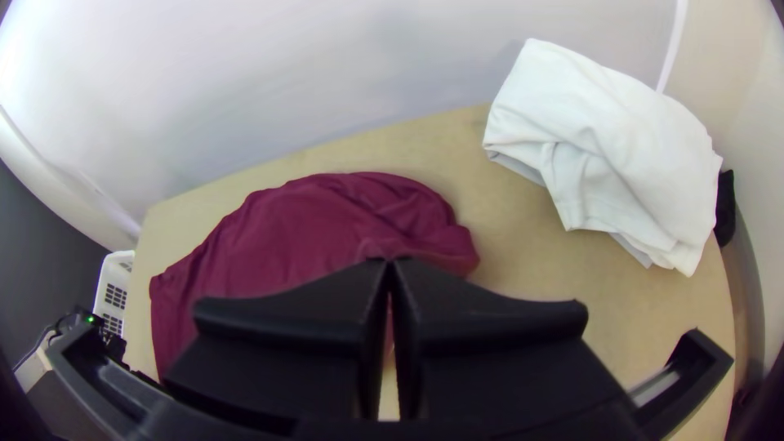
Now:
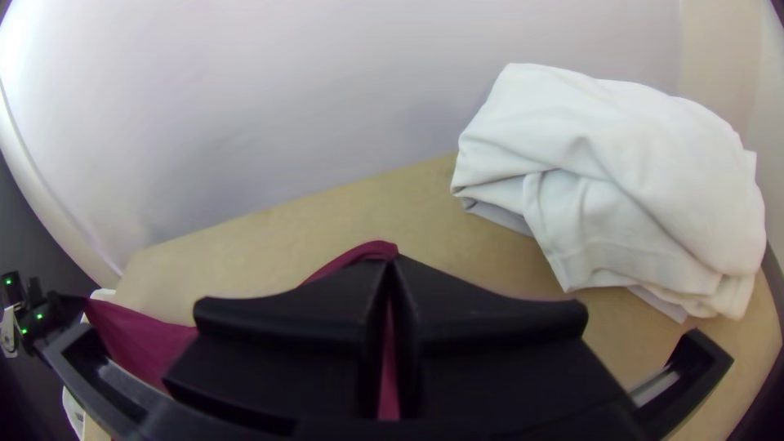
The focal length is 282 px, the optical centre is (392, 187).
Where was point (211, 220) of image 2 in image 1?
[232, 164]
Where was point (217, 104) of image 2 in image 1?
[246, 56]
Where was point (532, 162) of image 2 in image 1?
[549, 134]
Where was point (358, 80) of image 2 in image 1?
[390, 36]
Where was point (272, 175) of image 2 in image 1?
[298, 120]
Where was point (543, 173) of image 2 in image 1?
[556, 143]
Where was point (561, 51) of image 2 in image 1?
[572, 24]
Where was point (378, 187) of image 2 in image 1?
[410, 133]
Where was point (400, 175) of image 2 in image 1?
[429, 124]
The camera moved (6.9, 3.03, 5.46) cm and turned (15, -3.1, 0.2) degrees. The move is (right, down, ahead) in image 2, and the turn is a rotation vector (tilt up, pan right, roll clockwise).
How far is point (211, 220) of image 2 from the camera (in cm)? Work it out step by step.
In image 1: (232, 164)
Lens distortion: too large to triangulate
Depth by eye ≈ 56.1 cm
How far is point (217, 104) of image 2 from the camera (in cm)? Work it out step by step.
In image 1: (246, 56)
Lens distortion: too large to triangulate
Depth by eye ≈ 39.0 cm
